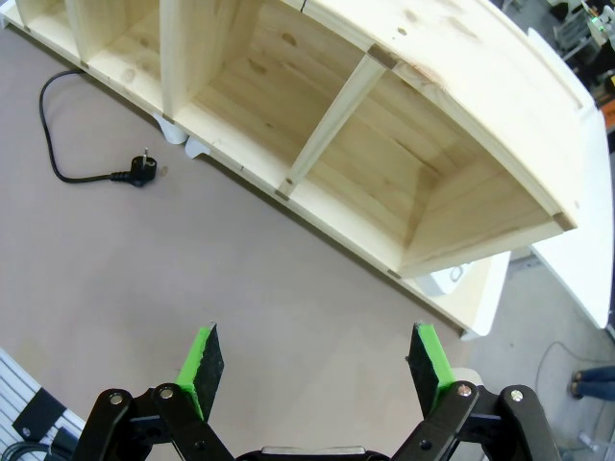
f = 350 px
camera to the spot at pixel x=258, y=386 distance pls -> 43.1 centimetres.
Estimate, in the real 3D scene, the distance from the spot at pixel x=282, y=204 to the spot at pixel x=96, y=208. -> 26.1 centimetres.
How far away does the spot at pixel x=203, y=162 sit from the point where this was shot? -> 48.2 centimetres.
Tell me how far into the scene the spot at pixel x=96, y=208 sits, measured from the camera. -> 41.5 centimetres.
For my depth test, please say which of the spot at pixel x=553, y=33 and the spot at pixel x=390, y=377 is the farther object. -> The spot at pixel x=553, y=33.
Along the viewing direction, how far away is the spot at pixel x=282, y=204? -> 46.6 centimetres.
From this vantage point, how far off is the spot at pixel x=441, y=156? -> 48.5 centimetres.
